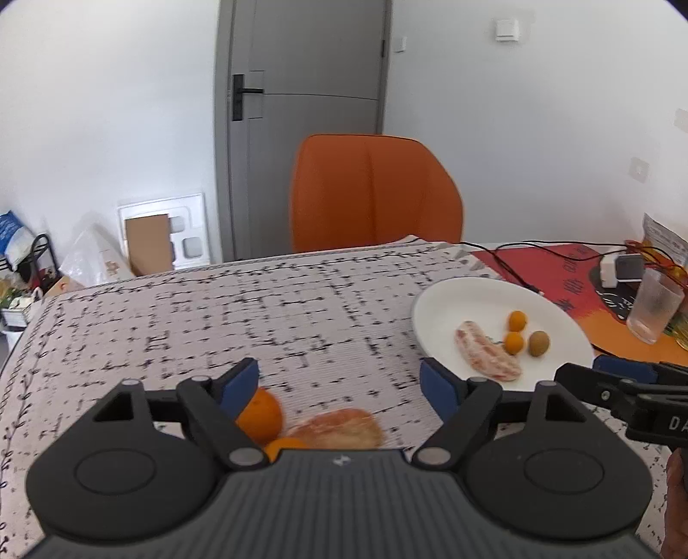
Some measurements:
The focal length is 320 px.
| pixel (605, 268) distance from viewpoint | 46.0 centimetres |
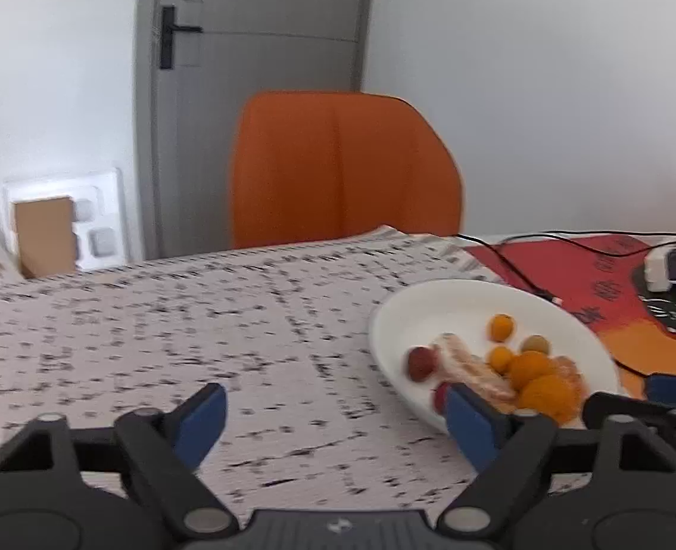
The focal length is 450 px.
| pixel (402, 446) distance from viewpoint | 27.4 centimetres |
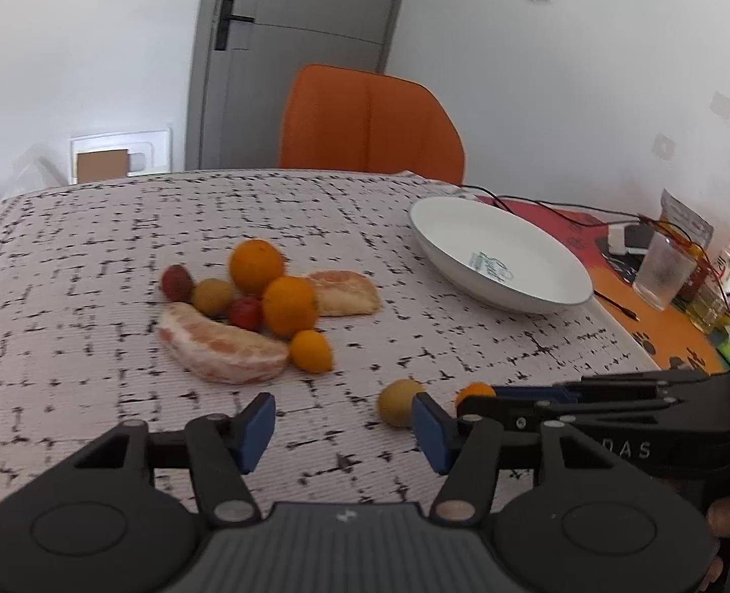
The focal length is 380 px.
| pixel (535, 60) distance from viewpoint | 89.5 centimetres |
